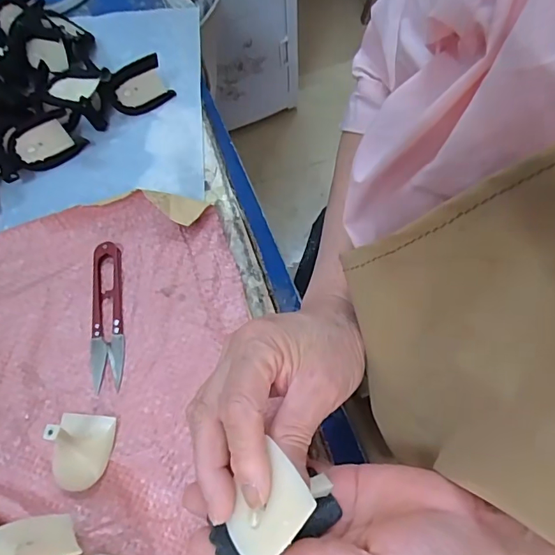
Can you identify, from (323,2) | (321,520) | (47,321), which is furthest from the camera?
(323,2)

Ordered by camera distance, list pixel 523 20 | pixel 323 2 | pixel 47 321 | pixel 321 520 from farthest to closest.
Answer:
pixel 323 2 → pixel 47 321 → pixel 321 520 → pixel 523 20

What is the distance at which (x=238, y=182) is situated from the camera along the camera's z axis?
518mm

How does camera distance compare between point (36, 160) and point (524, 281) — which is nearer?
point (524, 281)

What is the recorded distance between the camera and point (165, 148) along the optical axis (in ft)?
1.388

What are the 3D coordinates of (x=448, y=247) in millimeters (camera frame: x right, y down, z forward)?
(79, -14, 216)

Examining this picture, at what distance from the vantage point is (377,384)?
0.925ft

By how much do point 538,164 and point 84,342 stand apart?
32.1cm

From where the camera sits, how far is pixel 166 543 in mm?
309

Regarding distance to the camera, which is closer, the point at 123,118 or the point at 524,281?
the point at 524,281

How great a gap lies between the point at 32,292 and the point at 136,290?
3.21 inches

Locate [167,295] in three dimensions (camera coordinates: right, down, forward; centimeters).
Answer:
(-8.7, 1.4, 37.1)

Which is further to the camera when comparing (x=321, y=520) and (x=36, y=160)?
(x=36, y=160)

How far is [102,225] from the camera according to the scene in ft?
1.288

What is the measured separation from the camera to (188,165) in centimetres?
41.4

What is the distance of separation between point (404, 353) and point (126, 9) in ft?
1.483

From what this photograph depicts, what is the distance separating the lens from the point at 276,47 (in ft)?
3.364

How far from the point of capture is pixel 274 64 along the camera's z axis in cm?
106.5

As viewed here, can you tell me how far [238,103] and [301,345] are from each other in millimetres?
989

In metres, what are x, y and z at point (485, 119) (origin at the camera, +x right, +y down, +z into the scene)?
(0.090, -0.068, 0.201)

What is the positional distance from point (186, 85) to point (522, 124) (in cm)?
33.1

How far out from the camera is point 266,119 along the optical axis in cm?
120.3

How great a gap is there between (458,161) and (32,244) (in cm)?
33.9
